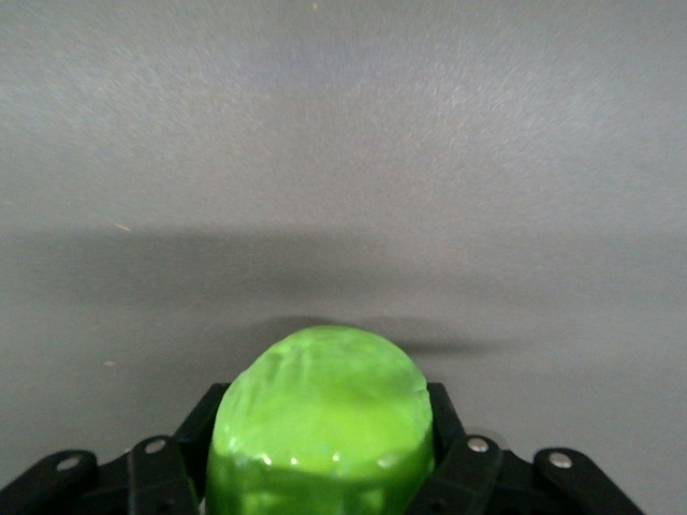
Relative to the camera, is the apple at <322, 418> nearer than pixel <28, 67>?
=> Yep
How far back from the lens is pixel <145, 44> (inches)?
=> About 6.2 in
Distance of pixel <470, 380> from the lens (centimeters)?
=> About 18.5 cm
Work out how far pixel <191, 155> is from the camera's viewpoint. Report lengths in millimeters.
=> About 166 mm
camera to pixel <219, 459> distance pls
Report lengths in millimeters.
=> About 110 mm
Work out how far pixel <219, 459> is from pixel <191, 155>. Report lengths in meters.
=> About 0.114 m
